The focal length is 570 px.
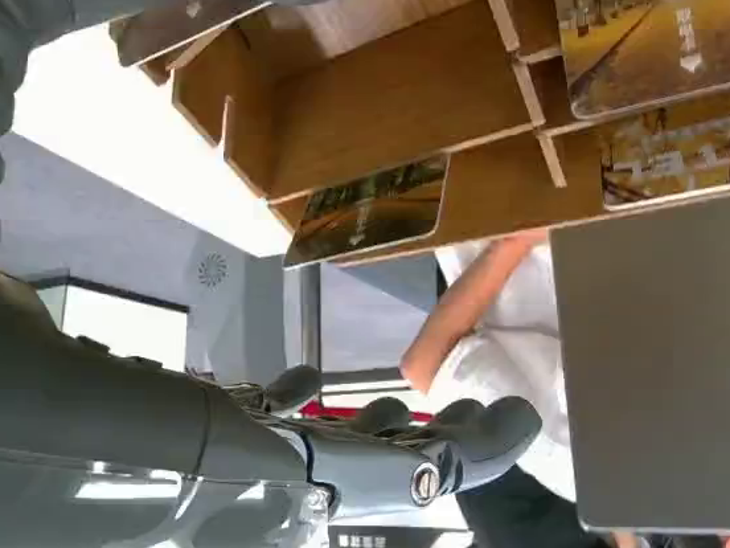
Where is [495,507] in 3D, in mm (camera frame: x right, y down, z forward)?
(436, 779, 1898)

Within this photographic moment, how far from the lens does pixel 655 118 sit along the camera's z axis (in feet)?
0.490

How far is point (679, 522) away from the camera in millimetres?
234

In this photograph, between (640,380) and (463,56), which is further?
(640,380)

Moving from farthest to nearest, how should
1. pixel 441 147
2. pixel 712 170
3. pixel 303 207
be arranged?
pixel 303 207 > pixel 441 147 > pixel 712 170

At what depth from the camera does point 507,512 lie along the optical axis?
1876 mm

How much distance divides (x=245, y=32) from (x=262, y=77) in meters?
0.018

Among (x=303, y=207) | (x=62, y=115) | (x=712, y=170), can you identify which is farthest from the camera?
(x=62, y=115)

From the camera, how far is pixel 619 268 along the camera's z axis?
29.6cm

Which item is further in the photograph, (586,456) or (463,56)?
(586,456)

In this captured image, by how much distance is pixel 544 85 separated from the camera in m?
0.163

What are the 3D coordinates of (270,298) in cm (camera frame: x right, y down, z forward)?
(-25.7, 6.6, 158.5)

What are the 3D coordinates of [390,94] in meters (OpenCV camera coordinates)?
(0.009, -0.062, 0.196)

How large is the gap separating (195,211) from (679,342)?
41.6 centimetres

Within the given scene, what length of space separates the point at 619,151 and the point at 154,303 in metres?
3.790

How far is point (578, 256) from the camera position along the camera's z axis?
30.8 centimetres

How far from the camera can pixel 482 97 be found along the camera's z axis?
0.176m

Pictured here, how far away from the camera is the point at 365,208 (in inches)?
7.21

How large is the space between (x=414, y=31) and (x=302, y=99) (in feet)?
0.162

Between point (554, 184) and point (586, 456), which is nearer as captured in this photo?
point (554, 184)

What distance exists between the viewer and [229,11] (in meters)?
0.129

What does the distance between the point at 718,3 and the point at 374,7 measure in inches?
4.32

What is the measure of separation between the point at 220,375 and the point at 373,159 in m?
1.383
